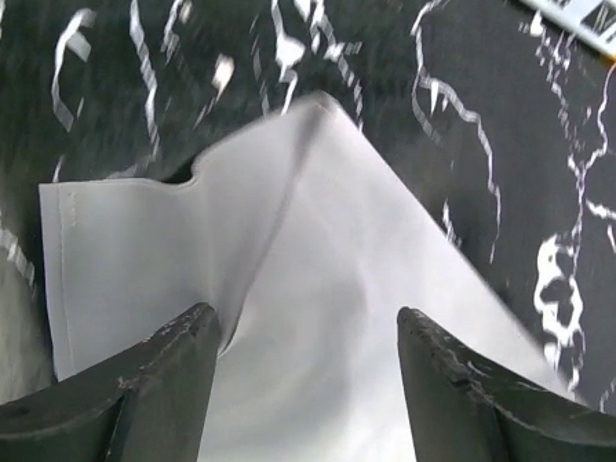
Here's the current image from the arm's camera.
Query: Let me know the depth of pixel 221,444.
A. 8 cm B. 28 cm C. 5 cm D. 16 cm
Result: D
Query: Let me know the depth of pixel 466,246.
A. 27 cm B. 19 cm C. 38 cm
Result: B
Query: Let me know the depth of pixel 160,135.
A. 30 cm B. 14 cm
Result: B
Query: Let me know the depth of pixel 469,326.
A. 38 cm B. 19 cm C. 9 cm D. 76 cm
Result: B
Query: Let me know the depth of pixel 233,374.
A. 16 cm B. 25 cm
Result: A
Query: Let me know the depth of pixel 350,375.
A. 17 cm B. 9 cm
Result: A
